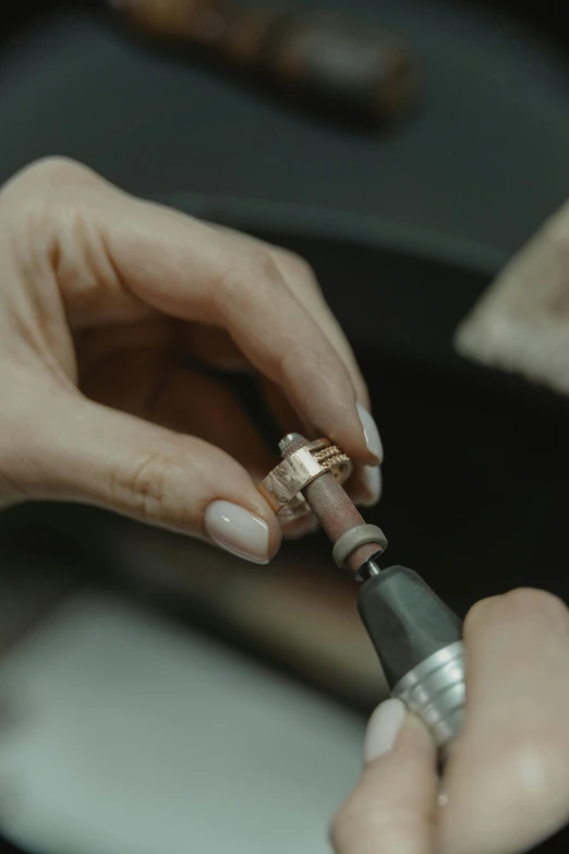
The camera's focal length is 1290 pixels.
point-to-point distance the gold ring at x=302, y=476–the gray rubber ring at x=356, y=541 (millimetres)	19
